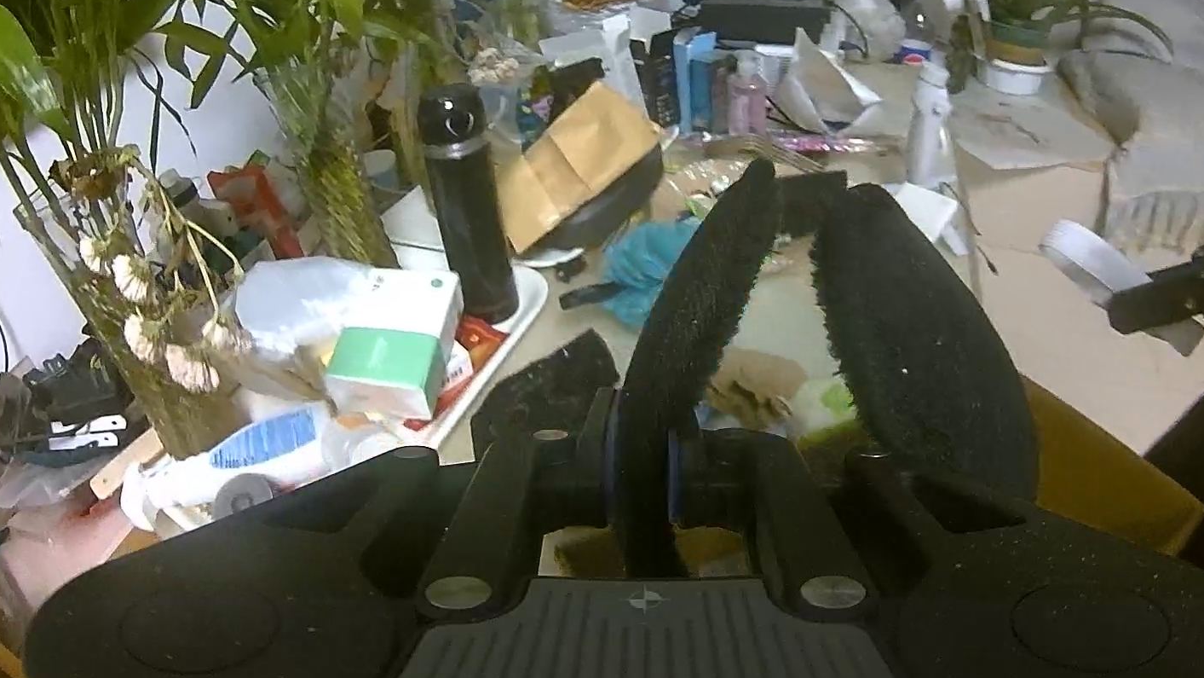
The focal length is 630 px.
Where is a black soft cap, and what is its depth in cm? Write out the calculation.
Location: (452, 115)
Edges: (418, 122), (483, 106)
Size in the image = √((483 - 418)² + (122 - 106)²) = 67 px
Physical size ≈ 5.9 cm
Depth = focal length × physical size / size in the image = 630 × 5.9 / 67 = 55.5 cm
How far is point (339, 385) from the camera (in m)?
0.47
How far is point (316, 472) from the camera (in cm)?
44.1
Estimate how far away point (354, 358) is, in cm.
47.5
